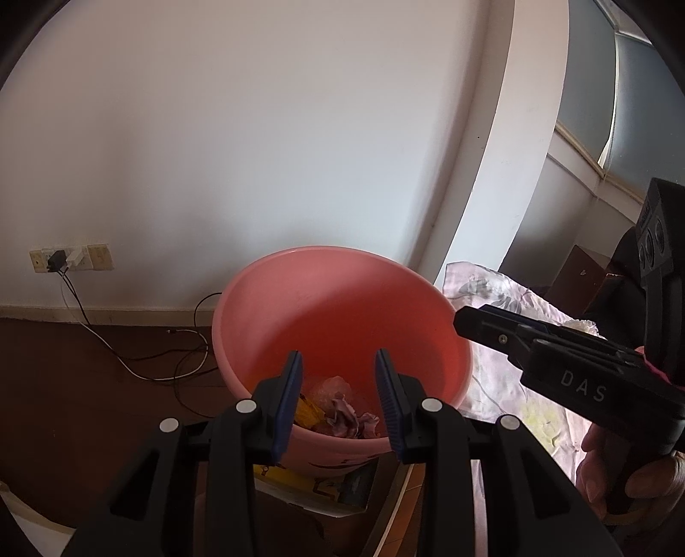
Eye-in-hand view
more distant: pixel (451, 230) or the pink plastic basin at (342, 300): Pixel (451, 230)
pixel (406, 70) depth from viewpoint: 45.6 cm
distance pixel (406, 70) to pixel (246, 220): 56.1 cm
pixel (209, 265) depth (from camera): 68.1 cm
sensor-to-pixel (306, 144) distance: 54.6 cm
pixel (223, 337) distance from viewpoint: 18.1 cm
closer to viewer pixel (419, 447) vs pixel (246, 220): Pixel (419, 447)
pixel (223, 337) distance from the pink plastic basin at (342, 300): 17.2 cm
